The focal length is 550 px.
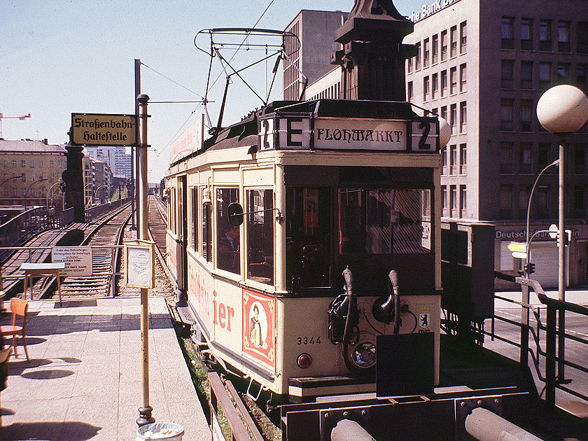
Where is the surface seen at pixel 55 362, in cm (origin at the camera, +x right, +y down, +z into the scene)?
(-388, 231, 898)

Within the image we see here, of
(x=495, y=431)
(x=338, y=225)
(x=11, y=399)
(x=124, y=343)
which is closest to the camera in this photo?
(x=495, y=431)

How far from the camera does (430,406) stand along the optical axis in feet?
15.8

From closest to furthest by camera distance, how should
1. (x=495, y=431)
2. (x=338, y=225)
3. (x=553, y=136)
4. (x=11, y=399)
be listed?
(x=495, y=431), (x=338, y=225), (x=11, y=399), (x=553, y=136)

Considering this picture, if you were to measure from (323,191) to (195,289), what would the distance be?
402 centimetres

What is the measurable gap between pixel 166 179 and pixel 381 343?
1356cm

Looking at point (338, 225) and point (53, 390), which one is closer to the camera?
point (338, 225)

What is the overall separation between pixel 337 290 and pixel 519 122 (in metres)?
39.5

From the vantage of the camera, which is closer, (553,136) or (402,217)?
(402,217)

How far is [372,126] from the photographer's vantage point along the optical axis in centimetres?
608

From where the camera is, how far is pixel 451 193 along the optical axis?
4310 cm

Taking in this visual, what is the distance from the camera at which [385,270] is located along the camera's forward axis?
19.6 ft

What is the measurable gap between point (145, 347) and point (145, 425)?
2.85ft

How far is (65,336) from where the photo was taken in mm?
10701

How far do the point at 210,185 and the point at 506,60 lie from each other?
128 feet

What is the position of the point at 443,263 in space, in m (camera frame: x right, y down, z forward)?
(1.93, 0.56, 7.12)

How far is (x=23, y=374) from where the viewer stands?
8.37 m

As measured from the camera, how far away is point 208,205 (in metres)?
7.80

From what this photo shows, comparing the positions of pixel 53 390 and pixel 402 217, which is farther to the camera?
pixel 53 390

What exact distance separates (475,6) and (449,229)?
37.9m

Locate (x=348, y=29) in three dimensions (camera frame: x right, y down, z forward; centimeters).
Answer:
(93, -329, 947)

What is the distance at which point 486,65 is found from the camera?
39.9m

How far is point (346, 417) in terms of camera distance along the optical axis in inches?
183
